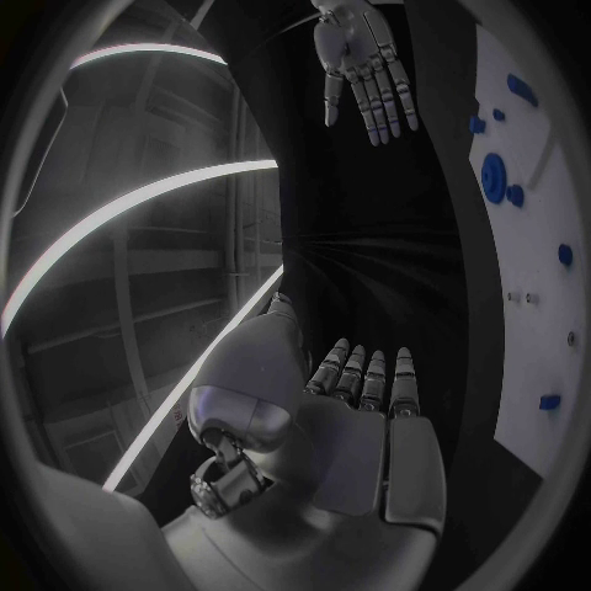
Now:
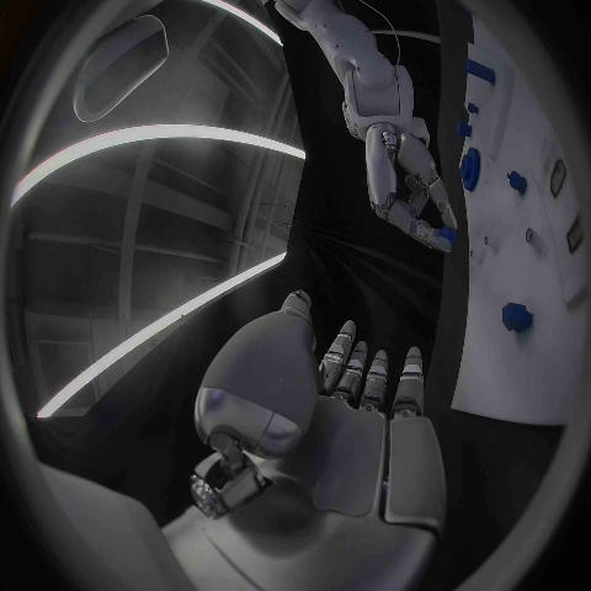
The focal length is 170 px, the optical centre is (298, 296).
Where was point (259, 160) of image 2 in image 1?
[232, 186]
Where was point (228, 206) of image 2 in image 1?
[213, 243]
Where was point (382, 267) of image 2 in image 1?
[384, 255]
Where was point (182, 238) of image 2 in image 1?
[177, 292]
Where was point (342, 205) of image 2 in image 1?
[328, 204]
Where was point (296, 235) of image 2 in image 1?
[289, 251]
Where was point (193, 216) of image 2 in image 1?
[182, 267]
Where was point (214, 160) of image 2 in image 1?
[188, 204]
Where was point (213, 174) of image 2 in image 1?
[191, 217]
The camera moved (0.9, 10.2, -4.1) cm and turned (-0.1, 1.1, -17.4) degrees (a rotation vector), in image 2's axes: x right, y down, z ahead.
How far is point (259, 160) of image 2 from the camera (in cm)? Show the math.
In image 1: (232, 186)
Lens distortion: too large to triangulate
Depth by eye ~ 202.9 cm
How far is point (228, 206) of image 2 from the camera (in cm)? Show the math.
In image 1: (213, 243)
Lens distortion: too large to triangulate
Depth by eye ~ 225.5 cm
